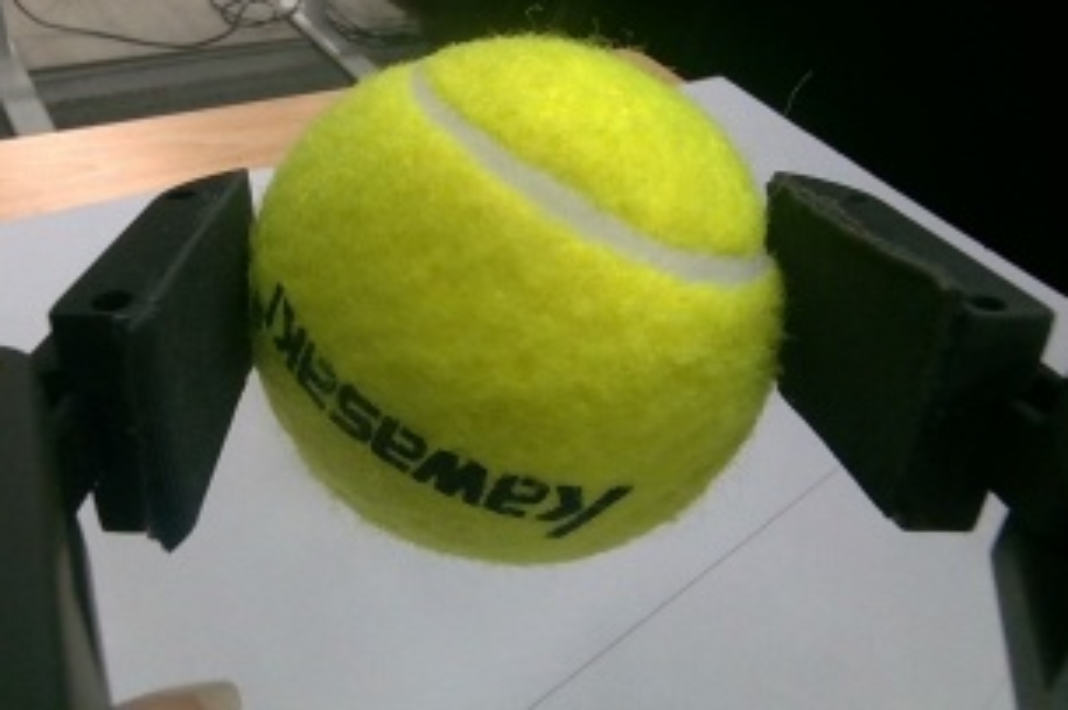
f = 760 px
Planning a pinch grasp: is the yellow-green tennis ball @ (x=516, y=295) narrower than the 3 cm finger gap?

No.

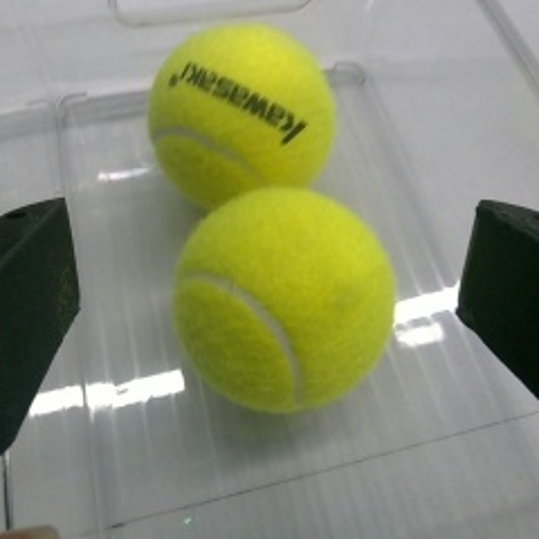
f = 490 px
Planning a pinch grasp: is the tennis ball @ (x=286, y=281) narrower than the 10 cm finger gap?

Yes.

